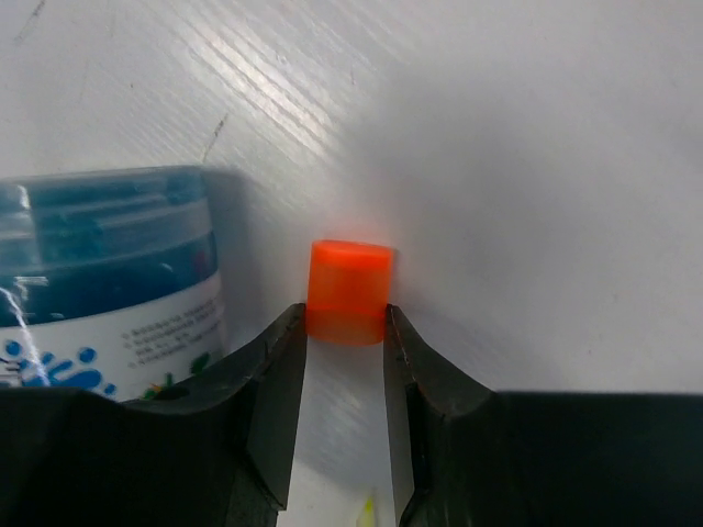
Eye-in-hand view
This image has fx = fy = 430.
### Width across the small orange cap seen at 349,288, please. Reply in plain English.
The small orange cap seen at 349,288: about 1.0 inches.

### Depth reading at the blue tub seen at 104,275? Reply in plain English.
The blue tub seen at 104,275 sits about 3.7 inches away.

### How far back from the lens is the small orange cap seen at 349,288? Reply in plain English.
The depth is 5.4 inches.

